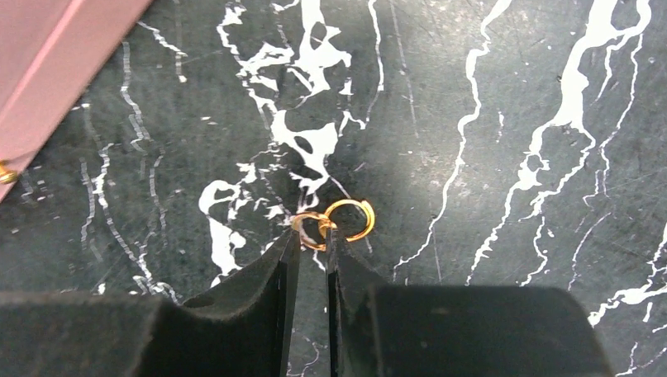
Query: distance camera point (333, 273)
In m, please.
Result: around 0.096 m
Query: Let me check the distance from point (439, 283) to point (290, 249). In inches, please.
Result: around 3.5 in
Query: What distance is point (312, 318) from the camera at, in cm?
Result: around 18.8 cm
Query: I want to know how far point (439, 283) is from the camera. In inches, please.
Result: around 6.8 in
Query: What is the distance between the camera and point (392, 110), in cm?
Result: around 14.3 cm
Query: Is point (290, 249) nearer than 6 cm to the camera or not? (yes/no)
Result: no
